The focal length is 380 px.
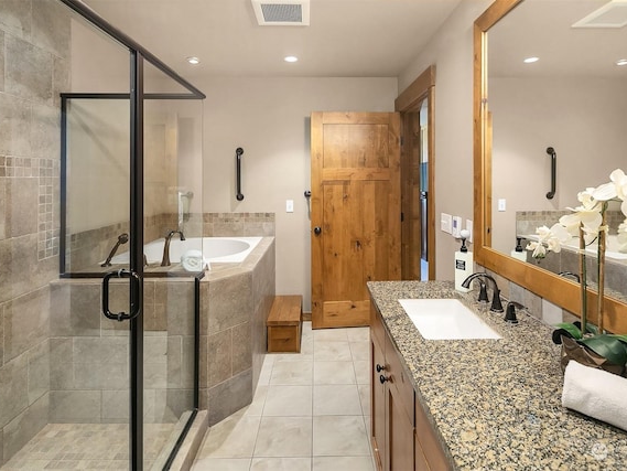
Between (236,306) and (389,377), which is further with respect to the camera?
(236,306)

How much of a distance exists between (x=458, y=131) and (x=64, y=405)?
2676 mm

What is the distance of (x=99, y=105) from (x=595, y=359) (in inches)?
95.3

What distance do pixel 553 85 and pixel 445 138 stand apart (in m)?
1.24

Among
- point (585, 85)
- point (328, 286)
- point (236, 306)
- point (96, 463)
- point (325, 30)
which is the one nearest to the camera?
point (585, 85)

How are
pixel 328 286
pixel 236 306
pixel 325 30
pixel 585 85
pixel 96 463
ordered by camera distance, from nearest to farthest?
1. pixel 585 85
2. pixel 96 463
3. pixel 236 306
4. pixel 325 30
5. pixel 328 286

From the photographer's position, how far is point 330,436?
2153 mm

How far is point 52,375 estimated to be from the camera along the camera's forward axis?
1.97 metres

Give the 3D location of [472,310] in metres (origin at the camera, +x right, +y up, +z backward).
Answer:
(0.68, -0.32, -1.61)

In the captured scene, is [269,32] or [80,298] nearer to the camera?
[80,298]

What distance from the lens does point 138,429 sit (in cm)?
167

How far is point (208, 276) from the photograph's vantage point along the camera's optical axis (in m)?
2.31

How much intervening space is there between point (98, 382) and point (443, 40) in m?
2.98

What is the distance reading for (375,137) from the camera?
12.6 feet

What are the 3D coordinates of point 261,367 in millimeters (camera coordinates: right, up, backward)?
(-407, -1044, -2993)

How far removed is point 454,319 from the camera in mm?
1692

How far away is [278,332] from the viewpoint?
129 inches

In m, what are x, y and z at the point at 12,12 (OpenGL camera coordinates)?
(-1.39, 1.03, -1.77)

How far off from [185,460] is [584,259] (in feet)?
6.28

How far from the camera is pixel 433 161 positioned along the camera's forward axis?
2.88m

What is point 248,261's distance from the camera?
275 cm

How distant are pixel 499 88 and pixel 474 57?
0.38 metres
